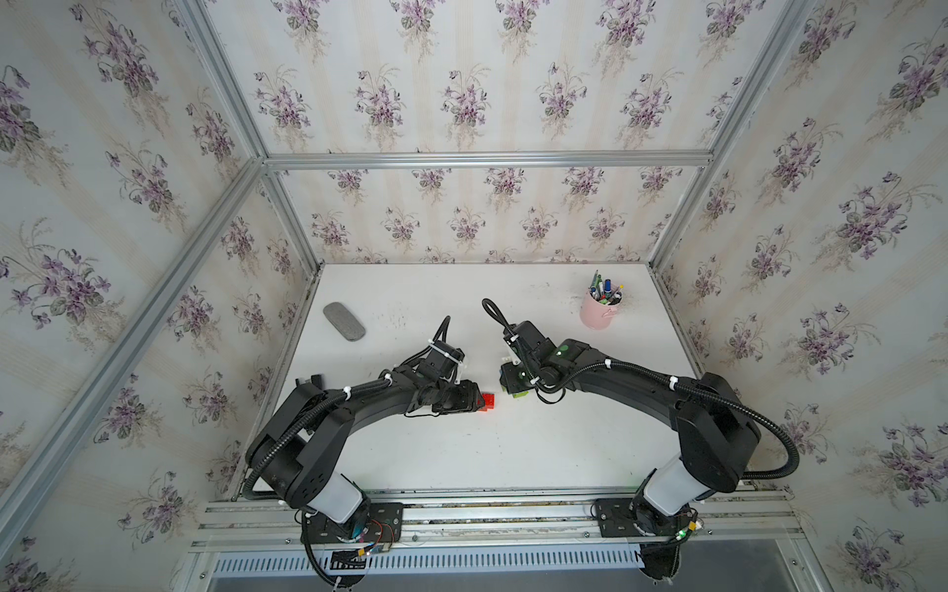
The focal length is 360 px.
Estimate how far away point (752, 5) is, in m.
0.740
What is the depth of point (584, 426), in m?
0.871
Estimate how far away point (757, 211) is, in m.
0.860
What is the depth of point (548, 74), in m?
0.845
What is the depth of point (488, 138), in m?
0.946
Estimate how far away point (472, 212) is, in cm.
112.4
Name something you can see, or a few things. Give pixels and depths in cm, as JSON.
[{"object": "black stapler", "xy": [314, 379], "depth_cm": 92.8}, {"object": "white vented cable duct", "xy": [567, 559], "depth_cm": 70.7}, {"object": "aluminium mounting rail", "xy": [735, 515], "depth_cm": 76.8}, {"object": "pink pen cup", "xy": [594, 314], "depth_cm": 99.5}, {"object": "grey oval eraser", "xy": [335, 312], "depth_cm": 105.4}]
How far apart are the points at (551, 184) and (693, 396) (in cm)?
74.2
